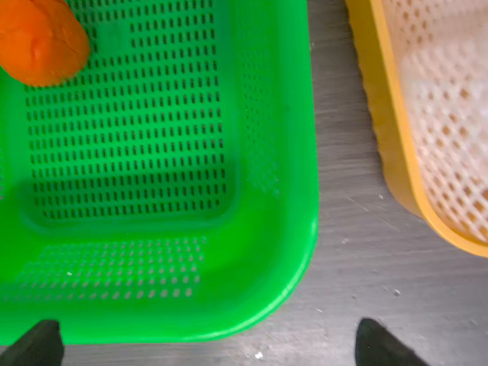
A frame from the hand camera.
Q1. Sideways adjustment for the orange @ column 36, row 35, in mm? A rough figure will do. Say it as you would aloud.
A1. Left one hundred four millimetres

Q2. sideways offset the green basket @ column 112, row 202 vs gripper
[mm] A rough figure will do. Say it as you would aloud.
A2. Left seventy-three millimetres

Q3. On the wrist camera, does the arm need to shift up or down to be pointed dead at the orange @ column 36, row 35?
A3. Up

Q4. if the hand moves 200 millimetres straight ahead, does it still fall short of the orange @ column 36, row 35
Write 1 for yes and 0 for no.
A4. 0

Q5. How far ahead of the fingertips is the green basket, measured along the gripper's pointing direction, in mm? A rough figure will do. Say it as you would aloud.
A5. One hundred fifty-one millimetres

